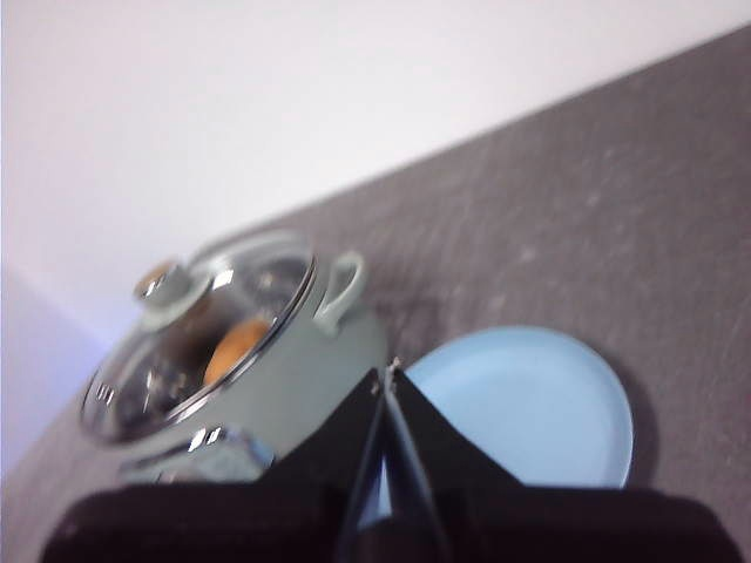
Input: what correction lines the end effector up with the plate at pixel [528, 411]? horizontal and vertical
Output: Right: 10.2 centimetres, then down: 14.9 centimetres
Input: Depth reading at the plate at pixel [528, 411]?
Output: Around 37.3 centimetres
